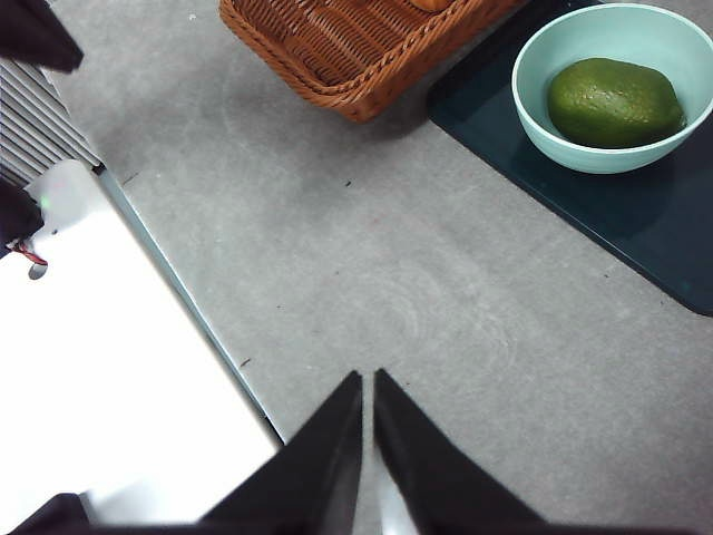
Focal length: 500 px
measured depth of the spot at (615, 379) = 296 mm
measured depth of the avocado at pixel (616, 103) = 308 mm
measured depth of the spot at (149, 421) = 357 mm
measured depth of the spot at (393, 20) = 453 mm
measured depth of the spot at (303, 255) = 385 mm
